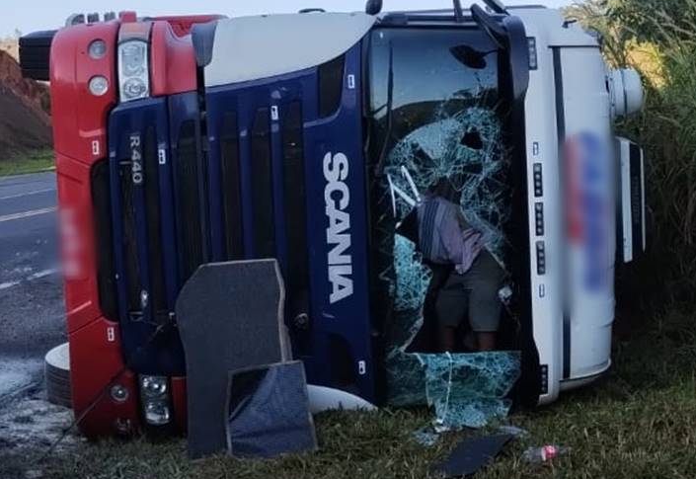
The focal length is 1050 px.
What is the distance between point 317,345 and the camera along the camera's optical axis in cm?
455

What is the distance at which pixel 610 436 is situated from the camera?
13.6 feet

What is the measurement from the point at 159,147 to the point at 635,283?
2767 mm

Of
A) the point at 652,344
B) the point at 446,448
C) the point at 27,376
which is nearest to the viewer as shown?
the point at 446,448

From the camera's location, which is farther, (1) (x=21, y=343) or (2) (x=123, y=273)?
(1) (x=21, y=343)

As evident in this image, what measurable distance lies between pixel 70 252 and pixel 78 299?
21 cm

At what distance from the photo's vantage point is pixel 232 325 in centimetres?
446

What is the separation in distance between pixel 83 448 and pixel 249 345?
0.91 meters

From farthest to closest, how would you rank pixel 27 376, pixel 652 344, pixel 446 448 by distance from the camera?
pixel 27 376, pixel 652 344, pixel 446 448

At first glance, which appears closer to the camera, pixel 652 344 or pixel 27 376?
pixel 652 344

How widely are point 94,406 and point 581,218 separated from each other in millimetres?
2264

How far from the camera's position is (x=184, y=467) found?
4155mm

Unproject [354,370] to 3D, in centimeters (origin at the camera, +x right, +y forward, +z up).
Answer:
(3, 455, -57)

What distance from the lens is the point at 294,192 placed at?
446 centimetres

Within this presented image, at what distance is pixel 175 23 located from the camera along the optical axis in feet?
17.6

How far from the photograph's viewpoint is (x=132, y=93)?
450 centimetres

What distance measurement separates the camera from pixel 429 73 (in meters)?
4.52

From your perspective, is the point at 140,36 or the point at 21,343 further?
the point at 21,343

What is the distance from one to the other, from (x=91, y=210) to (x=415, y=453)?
68.2 inches

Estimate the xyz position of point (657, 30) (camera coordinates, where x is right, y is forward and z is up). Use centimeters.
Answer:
(203, 684, 137)

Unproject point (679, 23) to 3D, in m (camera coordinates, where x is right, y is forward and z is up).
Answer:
(2.24, 7.07, 1.46)

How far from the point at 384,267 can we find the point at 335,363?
1.54 feet

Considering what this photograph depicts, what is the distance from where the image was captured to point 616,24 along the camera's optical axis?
23.8 ft
